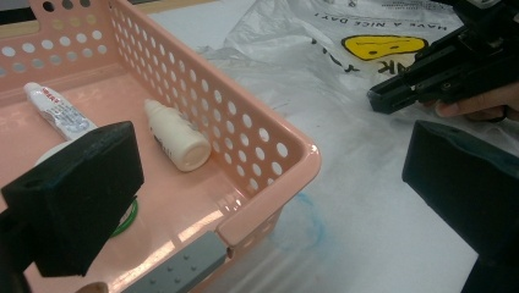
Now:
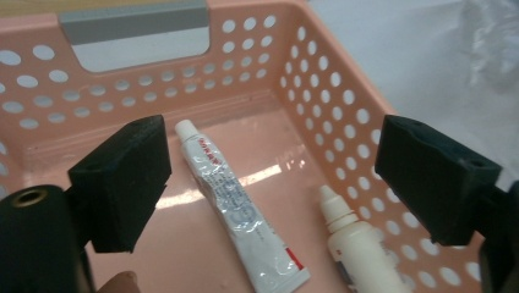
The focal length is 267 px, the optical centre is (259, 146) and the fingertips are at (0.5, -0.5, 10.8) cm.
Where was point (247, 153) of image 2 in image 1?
[96, 101]
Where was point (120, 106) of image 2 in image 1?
out of view
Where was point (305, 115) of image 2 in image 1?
[141, 71]
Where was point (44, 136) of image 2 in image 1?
out of view
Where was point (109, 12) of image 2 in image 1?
out of view
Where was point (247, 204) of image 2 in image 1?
[81, 119]
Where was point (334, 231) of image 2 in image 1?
[149, 119]
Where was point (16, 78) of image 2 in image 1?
out of view
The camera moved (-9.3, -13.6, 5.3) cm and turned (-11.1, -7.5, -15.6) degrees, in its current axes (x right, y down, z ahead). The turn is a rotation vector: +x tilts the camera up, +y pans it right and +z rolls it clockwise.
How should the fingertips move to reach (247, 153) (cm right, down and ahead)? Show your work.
Same point in image 1: (96, 101)
Lens distortion: small
Without the rotation = (96, 101) rotated by (11.1, 7.5, 15.6) degrees = (156, 12)
Disparity in y = 12 - 153 = -141 px
Pixels from centre = 12 - 146 = -134 px
Depth = (focal length * move down - pixels from centre * move ahead) / disparity = (267 * (-13.6) - (-134) * 5.3) / (-141) = (-3631.2 - (-710.2)) / (-141) = -2921 / (-141) = 20.7 cm
Right of the camera = (x - centre x) * depth / focal length = (247 - 259) * 20.7 / 267 = -0.9 cm
Down from the camera = (y - centre y) * depth / focal length = (153 - 146) * 20.7 / 267 = 0.5 cm
Offset = (right, down, depth) - fingertips = (-0.9, 0.5, 20.7) - (0.5, -0.5, 10.8) = (-1.4, 1.0, 9.9) cm
Between the fingers? no
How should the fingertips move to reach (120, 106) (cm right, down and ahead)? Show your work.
Same point in image 1: out of view, so can't triangulate
Depth ~ 18.7 cm
Right of the camera ~ -9.9 cm
Down from the camera ~ -2.8 cm
Offset = (right, down, depth) - fingertips = (-9.9, -2.8, 18.7) - (0.5, -0.5, 10.8) = (-10.4, -2.3, 7.9) cm
Between the fingers? no
